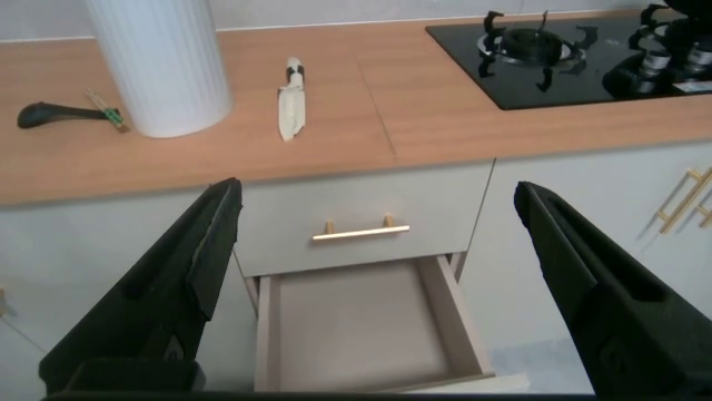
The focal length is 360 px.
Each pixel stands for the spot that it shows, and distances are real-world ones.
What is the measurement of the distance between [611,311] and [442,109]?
16.96 inches

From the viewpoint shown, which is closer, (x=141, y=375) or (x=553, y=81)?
(x=141, y=375)

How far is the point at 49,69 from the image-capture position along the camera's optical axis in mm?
629

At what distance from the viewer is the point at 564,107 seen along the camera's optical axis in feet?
1.572

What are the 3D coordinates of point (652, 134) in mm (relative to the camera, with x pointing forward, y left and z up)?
(433, -364, 79)

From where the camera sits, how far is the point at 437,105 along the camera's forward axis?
19.27 inches

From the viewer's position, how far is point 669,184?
1.667 feet

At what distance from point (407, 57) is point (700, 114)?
40.1cm

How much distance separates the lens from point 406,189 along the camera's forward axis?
45.1cm

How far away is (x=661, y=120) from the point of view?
0.448 metres

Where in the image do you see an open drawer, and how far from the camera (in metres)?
[356,333], 0.605 metres

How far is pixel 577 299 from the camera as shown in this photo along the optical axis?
0.287 ft

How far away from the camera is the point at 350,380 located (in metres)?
0.559

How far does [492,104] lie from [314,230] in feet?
0.953

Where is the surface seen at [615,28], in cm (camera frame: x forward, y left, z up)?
(71.2, -52.6, 33.6)

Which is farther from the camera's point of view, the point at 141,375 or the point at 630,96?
the point at 630,96

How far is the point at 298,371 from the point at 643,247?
1.981ft

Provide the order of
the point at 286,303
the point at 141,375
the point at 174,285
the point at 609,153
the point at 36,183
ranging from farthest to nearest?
the point at 286,303 → the point at 609,153 → the point at 36,183 → the point at 174,285 → the point at 141,375
